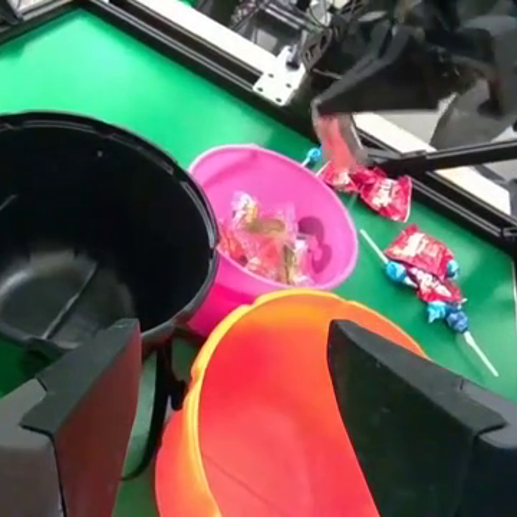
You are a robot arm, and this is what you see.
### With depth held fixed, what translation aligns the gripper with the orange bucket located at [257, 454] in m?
right: 0.033 m / down: 0.194 m

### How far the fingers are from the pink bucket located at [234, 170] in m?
0.308 m

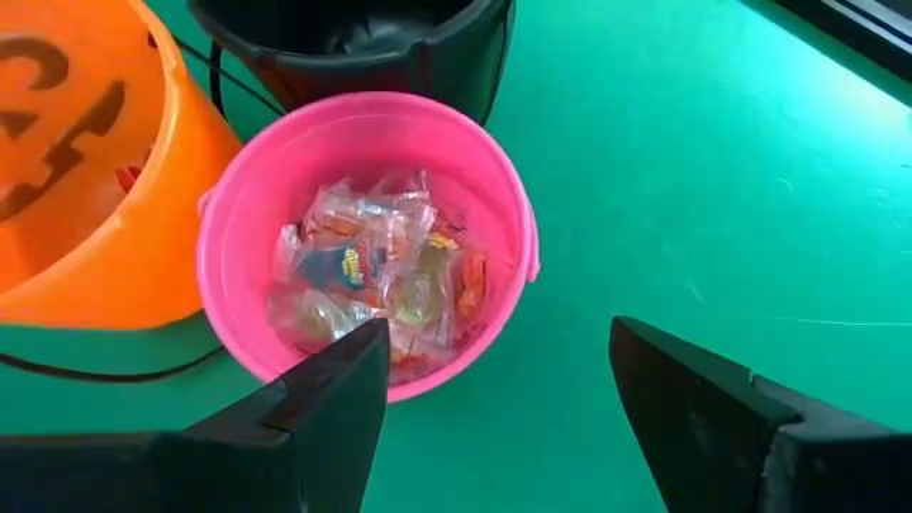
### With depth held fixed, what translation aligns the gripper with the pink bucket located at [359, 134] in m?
left: 0.064 m / up: 0.032 m

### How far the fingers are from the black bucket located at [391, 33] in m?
0.326 m

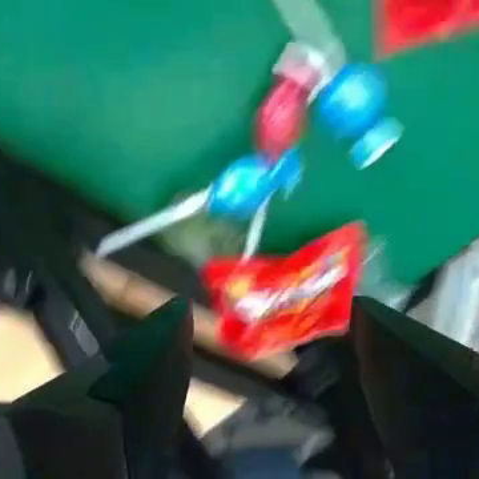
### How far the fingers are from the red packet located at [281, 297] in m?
0.105 m

